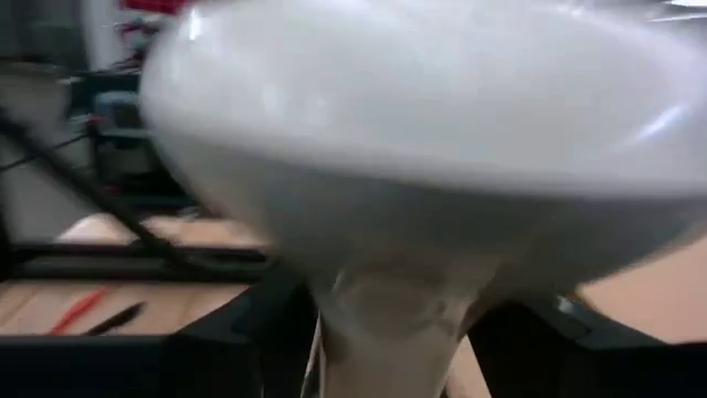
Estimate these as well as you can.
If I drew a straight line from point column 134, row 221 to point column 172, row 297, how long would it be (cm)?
10.8 cm.
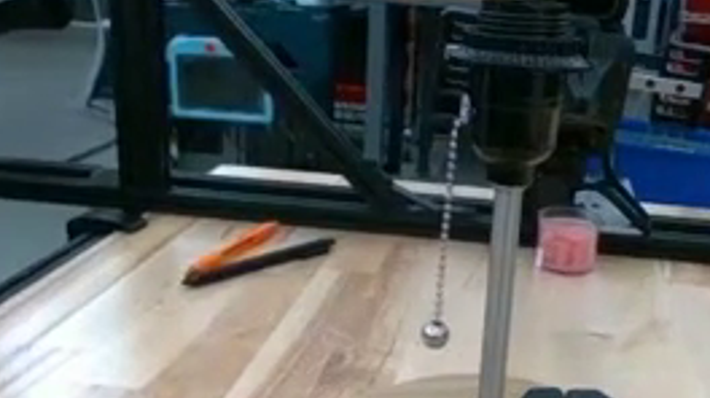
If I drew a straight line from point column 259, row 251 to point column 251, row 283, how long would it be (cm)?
7.1 cm.
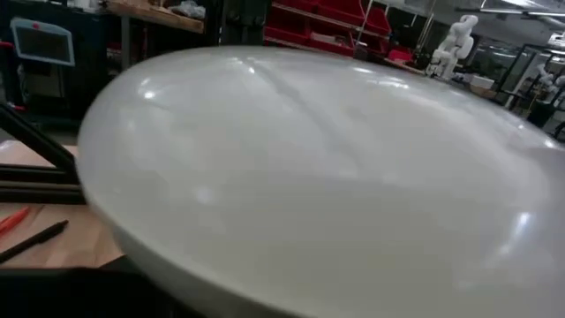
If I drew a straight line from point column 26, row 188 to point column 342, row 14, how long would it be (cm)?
316.9 cm.
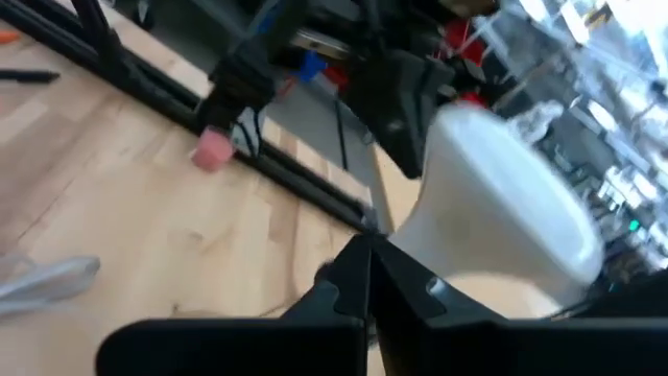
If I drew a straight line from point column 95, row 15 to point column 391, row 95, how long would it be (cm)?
39.6 cm.
